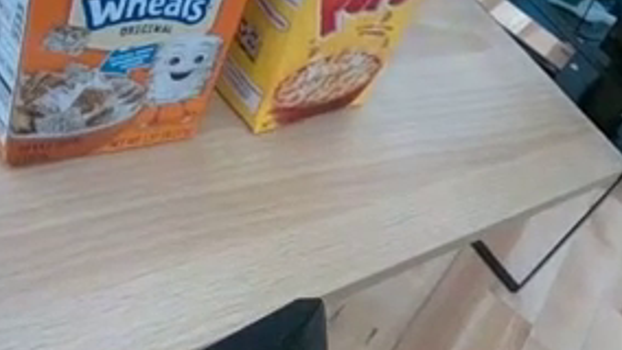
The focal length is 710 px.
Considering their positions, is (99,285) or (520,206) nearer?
(99,285)

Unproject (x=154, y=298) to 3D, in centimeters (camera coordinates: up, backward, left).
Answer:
(-4.2, -25.1, 5.1)

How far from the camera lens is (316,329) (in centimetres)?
10.3

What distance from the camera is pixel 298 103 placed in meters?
0.327

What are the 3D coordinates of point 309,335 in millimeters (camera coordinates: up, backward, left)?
(-22, -99, 0)

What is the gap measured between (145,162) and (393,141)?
0.406 feet

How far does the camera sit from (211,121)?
0.319 meters

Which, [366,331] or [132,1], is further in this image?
[366,331]

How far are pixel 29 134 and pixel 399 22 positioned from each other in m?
0.158

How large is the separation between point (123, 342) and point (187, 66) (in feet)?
0.324

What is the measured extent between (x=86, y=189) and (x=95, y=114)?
0.027 m

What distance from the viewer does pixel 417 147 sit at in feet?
1.187

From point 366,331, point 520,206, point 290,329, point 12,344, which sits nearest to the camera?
point 290,329

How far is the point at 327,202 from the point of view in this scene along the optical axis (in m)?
0.311

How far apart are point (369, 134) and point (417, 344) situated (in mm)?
181

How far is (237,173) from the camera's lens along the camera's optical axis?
30.3cm

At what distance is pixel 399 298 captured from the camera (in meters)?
0.491

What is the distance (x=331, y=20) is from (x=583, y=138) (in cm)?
22.1

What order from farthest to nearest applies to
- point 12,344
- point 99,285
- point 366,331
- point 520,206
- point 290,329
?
point 366,331, point 520,206, point 99,285, point 12,344, point 290,329

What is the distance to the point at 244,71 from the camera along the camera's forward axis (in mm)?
313

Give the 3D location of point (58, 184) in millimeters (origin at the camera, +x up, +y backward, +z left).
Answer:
(-4, -269, 85)

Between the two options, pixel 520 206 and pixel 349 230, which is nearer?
pixel 349 230

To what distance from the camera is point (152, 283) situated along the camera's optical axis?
0.834 feet
